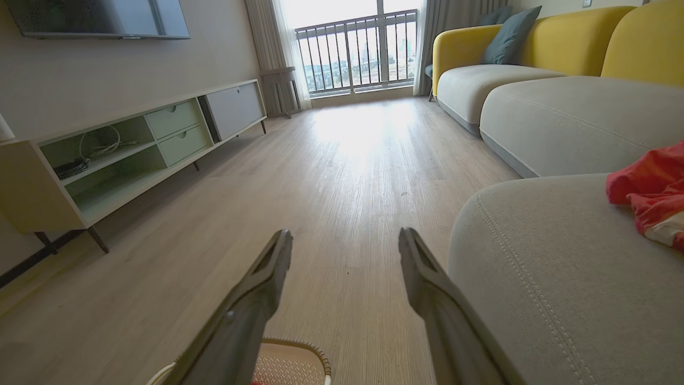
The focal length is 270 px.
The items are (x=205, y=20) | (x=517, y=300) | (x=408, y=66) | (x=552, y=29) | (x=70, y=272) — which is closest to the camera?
(x=517, y=300)

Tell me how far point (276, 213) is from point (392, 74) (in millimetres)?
3163

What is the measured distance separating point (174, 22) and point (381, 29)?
2469 mm

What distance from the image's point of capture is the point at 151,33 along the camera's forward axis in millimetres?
1700

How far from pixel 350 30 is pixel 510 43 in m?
2.120

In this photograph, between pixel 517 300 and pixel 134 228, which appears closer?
pixel 517 300

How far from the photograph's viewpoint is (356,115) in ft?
9.468

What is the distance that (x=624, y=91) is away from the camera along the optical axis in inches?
31.78

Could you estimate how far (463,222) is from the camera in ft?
1.578

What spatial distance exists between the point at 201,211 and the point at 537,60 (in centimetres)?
233.3

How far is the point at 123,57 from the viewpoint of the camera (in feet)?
5.199

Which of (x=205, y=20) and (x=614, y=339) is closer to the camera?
(x=614, y=339)

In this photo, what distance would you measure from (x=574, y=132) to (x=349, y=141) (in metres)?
1.444

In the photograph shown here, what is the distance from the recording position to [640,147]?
0.553m

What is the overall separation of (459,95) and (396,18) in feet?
7.068

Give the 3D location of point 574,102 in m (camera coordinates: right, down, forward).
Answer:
(0.758, -0.292, 0.853)

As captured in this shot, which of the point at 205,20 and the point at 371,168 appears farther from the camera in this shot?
the point at 205,20

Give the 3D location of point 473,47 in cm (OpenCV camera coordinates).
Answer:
(120.3, -132.2, 242.9)

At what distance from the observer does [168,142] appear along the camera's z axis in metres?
1.481

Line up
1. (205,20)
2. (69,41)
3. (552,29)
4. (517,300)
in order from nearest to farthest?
(517,300)
(69,41)
(552,29)
(205,20)

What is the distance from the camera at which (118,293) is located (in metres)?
0.903

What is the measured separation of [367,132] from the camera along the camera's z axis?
221.5cm

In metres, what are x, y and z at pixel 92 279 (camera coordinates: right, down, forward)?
(-0.950, 0.330, 0.997)
